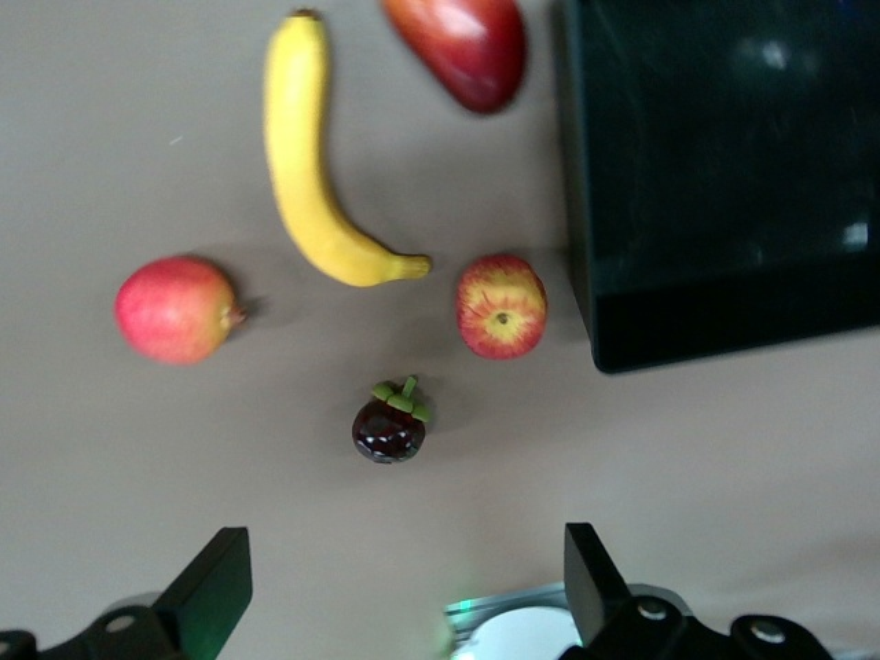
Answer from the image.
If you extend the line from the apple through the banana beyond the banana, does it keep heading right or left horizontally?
left
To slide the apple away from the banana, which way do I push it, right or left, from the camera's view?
right
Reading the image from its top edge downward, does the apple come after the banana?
yes
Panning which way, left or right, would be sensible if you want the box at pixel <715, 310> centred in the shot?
right
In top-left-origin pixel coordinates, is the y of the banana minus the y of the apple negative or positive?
negative
